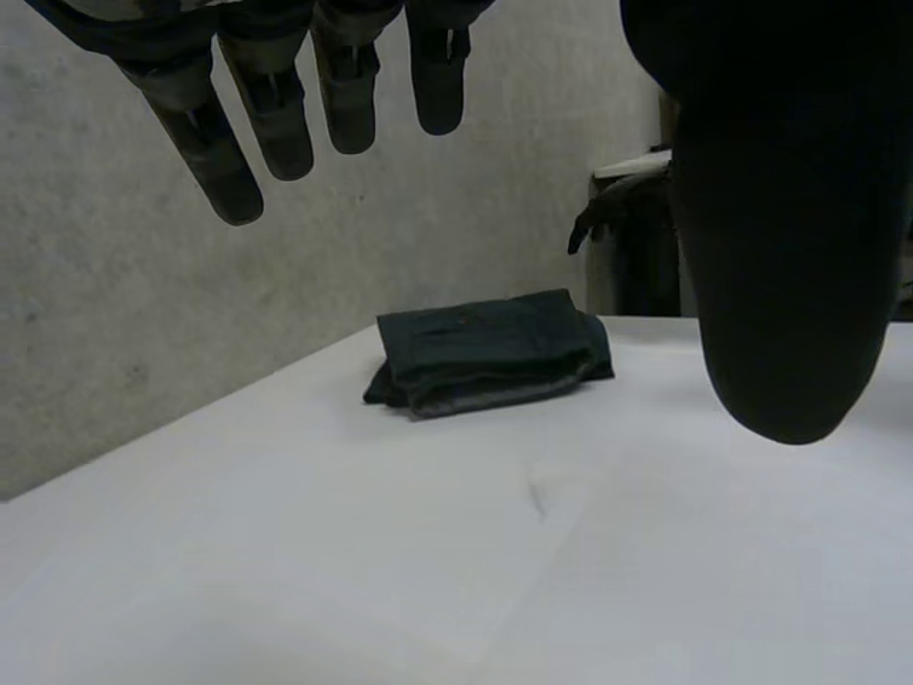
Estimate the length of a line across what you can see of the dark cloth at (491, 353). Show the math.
Physical size ~ 25.1 cm
Edges: (380, 370), (607, 337)
Size in the image = sqrt((607 - 380)**2 + (370 - 337)**2) = 229 px
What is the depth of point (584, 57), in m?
1.605
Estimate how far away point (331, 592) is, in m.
0.343
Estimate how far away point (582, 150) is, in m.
1.632
